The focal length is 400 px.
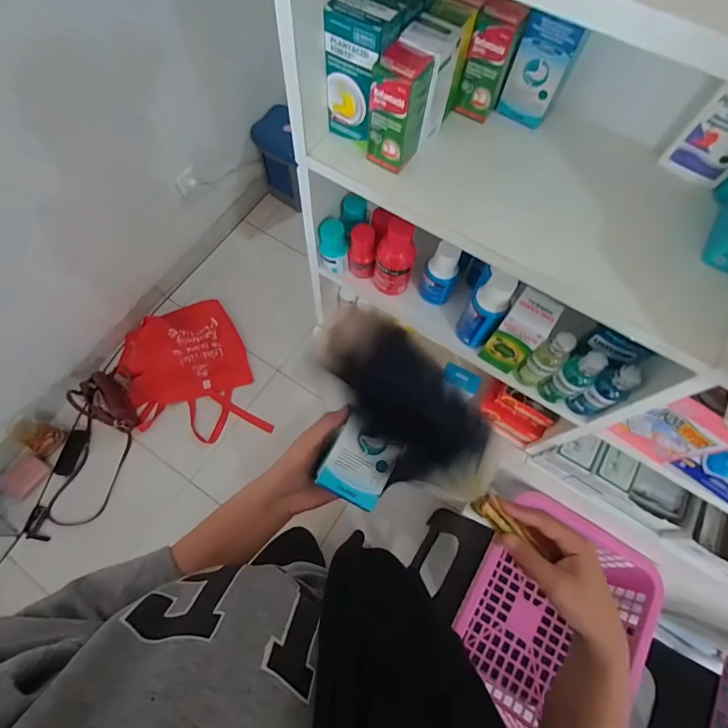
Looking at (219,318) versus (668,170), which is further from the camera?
(219,318)

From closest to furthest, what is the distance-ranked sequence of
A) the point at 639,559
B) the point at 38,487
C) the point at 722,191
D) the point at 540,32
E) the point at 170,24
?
the point at 540,32, the point at 722,191, the point at 639,559, the point at 170,24, the point at 38,487

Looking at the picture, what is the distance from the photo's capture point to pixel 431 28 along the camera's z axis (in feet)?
1.27

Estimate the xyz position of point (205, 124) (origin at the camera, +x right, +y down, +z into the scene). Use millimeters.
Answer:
(-531, -797, 1324)

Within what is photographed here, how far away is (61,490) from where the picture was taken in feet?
4.37

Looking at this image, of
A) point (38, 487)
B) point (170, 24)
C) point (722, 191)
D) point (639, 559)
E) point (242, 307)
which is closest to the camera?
point (722, 191)

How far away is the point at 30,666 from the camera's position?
0.653 feet

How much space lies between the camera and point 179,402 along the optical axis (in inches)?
57.15

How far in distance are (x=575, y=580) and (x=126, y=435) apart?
1.45 meters

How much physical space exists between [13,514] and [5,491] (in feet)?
0.29

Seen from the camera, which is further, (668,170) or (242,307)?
(242,307)

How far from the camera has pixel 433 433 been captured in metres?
0.37

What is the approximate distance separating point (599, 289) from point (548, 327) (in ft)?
0.24

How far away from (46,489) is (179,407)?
1.611 feet

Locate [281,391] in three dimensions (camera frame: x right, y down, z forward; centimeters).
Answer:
(-30.8, 10.4, 148.1)

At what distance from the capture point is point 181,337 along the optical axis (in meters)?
1.43

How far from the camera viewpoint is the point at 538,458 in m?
0.77

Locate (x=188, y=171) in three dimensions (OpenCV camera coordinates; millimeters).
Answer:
(-618, -674, 1391)

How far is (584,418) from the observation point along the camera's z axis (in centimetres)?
58.3

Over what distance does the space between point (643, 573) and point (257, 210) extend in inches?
70.16

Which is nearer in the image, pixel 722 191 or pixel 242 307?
pixel 722 191

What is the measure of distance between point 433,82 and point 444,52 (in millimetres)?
25

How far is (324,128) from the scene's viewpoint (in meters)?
0.47
